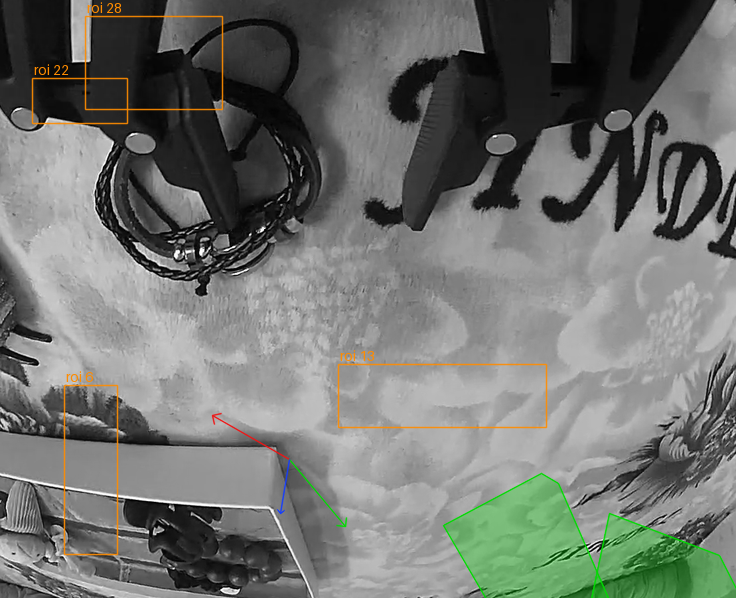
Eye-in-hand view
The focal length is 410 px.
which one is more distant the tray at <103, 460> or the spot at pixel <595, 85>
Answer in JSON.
{"estimate": "tray at <103, 460>"}
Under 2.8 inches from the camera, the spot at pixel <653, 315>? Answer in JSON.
{"estimate": false}
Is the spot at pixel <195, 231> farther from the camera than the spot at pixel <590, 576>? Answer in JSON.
{"estimate": false}
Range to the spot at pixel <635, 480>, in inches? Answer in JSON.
{"estimate_in": 11}
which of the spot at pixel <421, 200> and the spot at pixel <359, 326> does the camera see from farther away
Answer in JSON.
{"estimate": "spot at pixel <359, 326>"}
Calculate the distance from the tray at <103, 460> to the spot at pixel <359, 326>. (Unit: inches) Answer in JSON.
{"estimate_in": 6}
